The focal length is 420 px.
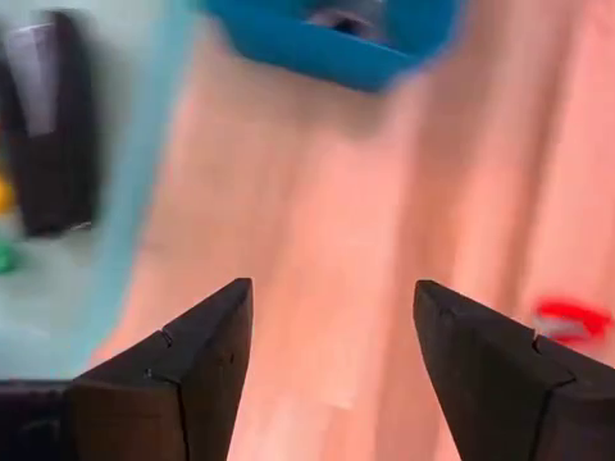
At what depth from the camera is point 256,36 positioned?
0.689 ft

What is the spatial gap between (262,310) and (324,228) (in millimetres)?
61

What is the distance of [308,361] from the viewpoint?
0.802ft

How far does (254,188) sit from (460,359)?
0.595 feet

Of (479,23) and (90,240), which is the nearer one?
(90,240)

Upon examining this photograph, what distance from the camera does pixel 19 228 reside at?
20.4 cm

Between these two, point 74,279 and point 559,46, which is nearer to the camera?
point 74,279

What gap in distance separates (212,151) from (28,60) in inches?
4.09

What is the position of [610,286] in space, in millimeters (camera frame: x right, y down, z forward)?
(191, 35, 263)

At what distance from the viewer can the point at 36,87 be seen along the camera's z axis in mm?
212

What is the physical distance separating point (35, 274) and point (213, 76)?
155 millimetres

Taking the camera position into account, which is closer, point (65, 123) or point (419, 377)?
point (65, 123)

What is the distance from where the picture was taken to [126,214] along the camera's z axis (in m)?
0.239

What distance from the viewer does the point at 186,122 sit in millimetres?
244

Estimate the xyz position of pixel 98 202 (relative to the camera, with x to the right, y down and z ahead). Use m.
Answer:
(-0.121, -0.016, 0.236)

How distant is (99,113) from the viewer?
23.6cm

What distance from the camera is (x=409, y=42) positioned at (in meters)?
0.251

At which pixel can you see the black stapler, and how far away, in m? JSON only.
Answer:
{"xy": [48, 122], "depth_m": 0.211}
